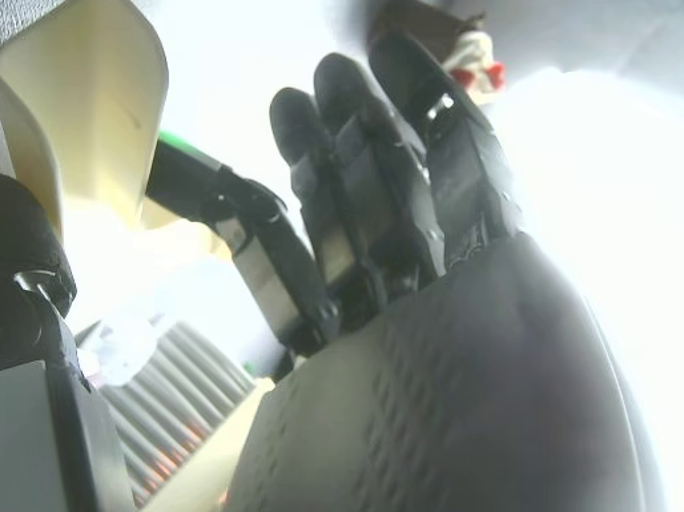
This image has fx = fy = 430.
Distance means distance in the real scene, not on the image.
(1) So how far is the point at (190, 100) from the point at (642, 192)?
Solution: Roughly 0.32 m.
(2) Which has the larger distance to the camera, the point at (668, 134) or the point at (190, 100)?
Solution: The point at (668, 134).
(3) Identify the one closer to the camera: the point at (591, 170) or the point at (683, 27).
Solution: The point at (683, 27).
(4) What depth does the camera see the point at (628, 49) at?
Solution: Roughly 0.26 m.
